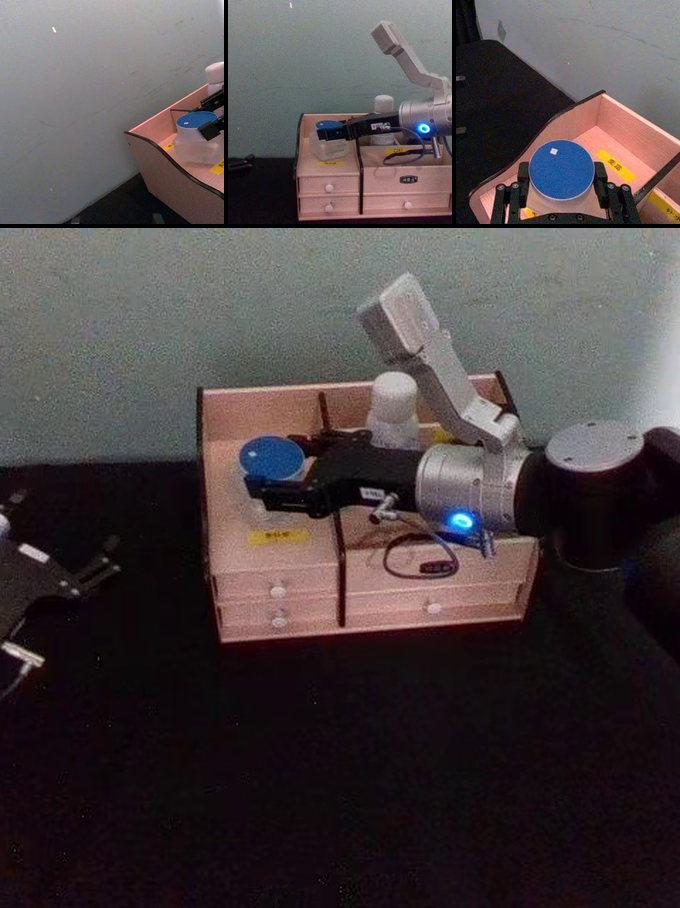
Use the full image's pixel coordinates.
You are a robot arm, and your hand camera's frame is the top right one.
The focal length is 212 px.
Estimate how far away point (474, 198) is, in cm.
21.4
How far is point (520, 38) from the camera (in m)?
0.587
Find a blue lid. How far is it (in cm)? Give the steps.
Position in the image: (561, 169)
Endpoints: (528, 172), (594, 168)
Span in the image = sqrt((594 - 528)^2 + (172 - 168)^2) = 66 px
Actual span: about 4.6 cm
Depth = focal length * actual span / span in the image = 212 * 4.6 / 66 = 14.8 cm
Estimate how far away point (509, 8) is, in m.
0.567
